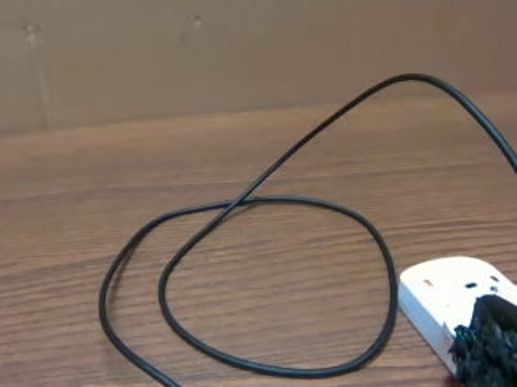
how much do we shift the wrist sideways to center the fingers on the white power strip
Should be 14.1 cm right.

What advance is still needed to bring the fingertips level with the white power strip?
It's 17.9 cm.

